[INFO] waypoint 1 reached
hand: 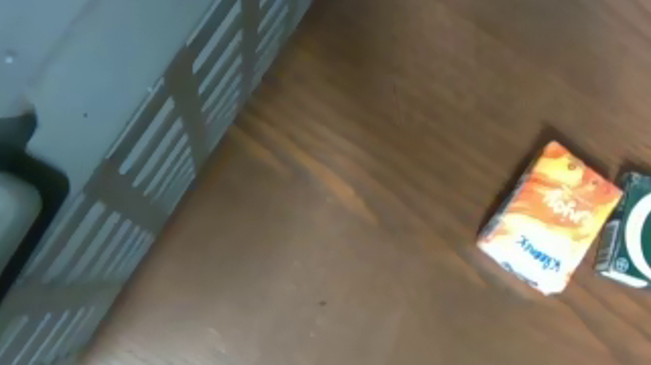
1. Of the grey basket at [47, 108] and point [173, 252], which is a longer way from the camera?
point [173, 252]
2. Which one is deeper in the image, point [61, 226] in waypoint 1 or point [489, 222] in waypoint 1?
point [489, 222] in waypoint 1
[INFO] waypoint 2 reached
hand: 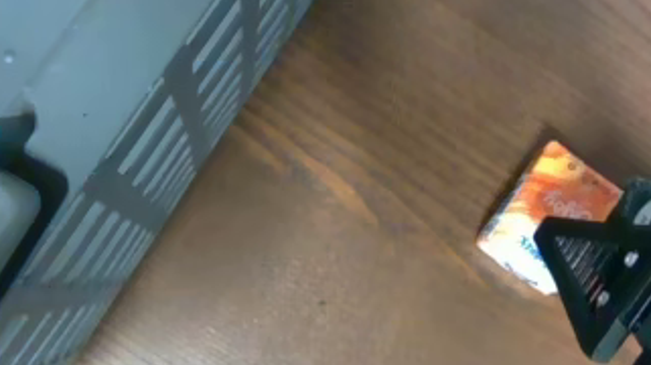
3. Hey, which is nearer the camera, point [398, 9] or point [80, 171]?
point [80, 171]
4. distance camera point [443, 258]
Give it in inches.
about 15.0 in
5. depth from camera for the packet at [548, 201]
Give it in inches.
about 14.2 in
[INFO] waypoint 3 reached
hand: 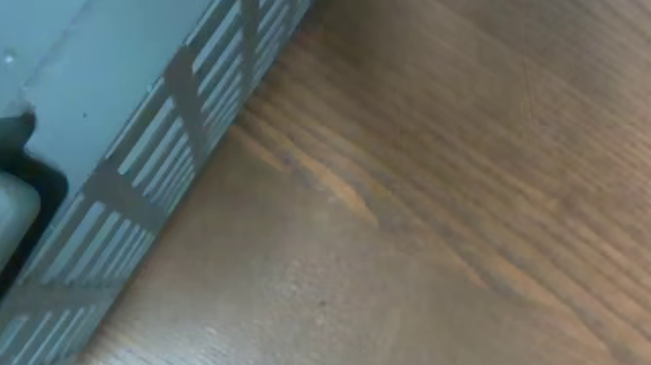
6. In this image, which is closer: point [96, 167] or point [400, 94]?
point [96, 167]
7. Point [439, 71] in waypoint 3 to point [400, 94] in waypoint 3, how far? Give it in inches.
about 1.1 in
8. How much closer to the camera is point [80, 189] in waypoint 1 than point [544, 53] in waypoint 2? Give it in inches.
9.1 in
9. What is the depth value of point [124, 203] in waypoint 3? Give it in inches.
about 8.5 in
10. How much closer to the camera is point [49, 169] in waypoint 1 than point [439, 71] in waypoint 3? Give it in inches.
9.1 in
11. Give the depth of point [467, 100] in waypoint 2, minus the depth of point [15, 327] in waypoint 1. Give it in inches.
7.8 in
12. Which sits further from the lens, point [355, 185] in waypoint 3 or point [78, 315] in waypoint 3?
point [355, 185] in waypoint 3
